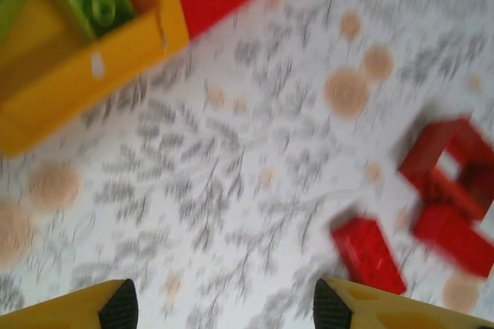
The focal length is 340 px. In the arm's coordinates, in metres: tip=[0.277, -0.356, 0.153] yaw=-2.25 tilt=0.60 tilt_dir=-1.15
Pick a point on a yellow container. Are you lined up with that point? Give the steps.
Yellow container: pixel (69, 71)
Spot straight below the gripper: (163, 239)
Gap right in the picture ≈ -0.054 m
Gap up in the picture ≈ 0.092 m
Picture right, in the arm's axes = (cos(yaw), sin(yaw)) = (cos(-2.25), sin(-2.25)) = (-0.628, -0.778)
Picture up, in the arm's axes = (-sin(yaw), cos(yaw)) = (0.778, -0.628)
Move = gap right · picture right + gap up · picture up = -0.054 · (-0.628, -0.778) + 0.092 · (0.778, -0.628) = (0.105, -0.016) m
Goal = tip + move = (0.277, -0.356) + (0.105, -0.016) = (0.382, -0.372) m
Distance to move = √(0.105² + (-0.016)²) = 0.106 m
Lined up (within 0.02 m)? 0.106 ≥ 0.02, so no
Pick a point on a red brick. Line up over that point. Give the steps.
Red brick: pixel (368, 253)
Spot straight below the gripper: (163, 239)
Gap right in the picture ≈ 0.144 m
Gap up in the picture ≈ -0.015 m
Picture right, in the arm's axes = (cos(yaw), sin(yaw)) = (cos(-2.25), sin(-2.25)) = (-0.628, -0.778)
Picture up, in the arm's axes = (-sin(yaw), cos(yaw)) = (0.778, -0.628)
Move = gap right · picture right + gap up · picture up = 0.144 · (-0.628, -0.778) + (-0.015) · (0.778, -0.628) = (-0.102, -0.103) m
Goal = tip + move = (0.277, -0.356) + (-0.102, -0.103) = (0.175, -0.459) m
Distance to move = √((-0.102)² + (-0.103)²) = 0.145 m
Lined up before the move (within 0.02 m)? 0.145 ≥ 0.02, so no
